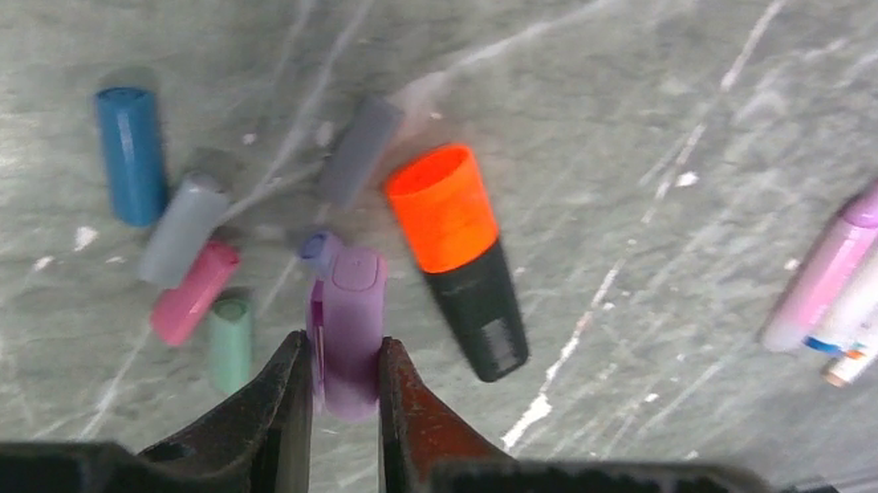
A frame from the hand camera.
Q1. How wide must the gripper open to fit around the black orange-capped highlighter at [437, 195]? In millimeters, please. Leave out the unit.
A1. 26

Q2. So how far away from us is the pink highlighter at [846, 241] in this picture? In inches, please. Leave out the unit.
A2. 10.4

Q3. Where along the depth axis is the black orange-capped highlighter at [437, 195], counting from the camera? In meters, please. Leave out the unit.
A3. 0.157

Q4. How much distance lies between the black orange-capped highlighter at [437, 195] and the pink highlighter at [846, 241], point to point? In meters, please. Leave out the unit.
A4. 0.229

